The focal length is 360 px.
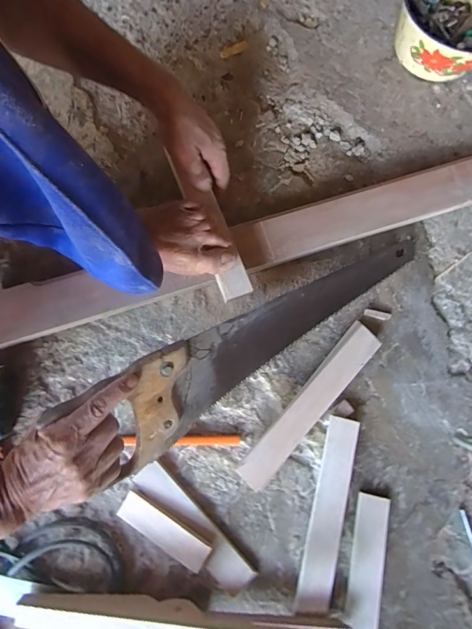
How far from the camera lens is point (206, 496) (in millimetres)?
481

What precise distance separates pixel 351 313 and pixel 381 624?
0.36 metres

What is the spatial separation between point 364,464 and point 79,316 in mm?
414

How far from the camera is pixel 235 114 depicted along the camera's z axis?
0.56m

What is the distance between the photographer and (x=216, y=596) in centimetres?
46.1

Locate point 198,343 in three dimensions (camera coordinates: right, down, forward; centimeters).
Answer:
(-4.4, 3.3, 42.7)

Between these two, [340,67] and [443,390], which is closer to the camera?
[443,390]

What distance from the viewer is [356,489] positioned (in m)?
0.49

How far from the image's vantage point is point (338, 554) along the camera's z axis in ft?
1.55

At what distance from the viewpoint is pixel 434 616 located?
0.48m

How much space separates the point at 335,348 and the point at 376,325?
0.07m

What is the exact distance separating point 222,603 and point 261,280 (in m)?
0.39

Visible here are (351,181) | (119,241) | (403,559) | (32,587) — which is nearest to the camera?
(119,241)

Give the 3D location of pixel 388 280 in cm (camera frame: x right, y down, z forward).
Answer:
(21.9, -5.2, 53.4)

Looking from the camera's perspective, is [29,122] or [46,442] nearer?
[29,122]

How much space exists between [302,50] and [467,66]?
0.834 ft

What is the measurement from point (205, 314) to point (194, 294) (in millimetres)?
33

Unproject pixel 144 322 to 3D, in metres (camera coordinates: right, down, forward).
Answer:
(-0.129, 0.010, 0.506)

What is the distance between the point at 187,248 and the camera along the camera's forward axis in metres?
0.44

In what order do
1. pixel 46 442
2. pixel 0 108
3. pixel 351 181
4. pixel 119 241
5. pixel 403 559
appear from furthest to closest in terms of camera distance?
pixel 351 181 > pixel 403 559 > pixel 46 442 > pixel 119 241 > pixel 0 108

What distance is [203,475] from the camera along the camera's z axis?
483 millimetres

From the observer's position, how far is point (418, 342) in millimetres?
525
